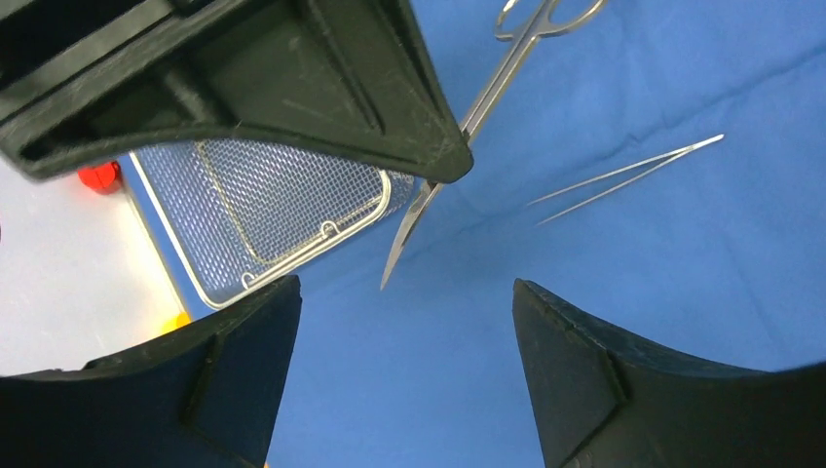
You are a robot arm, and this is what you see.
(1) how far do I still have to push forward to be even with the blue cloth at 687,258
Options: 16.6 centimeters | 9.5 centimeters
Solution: 9.5 centimeters
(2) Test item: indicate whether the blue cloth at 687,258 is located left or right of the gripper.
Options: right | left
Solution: right
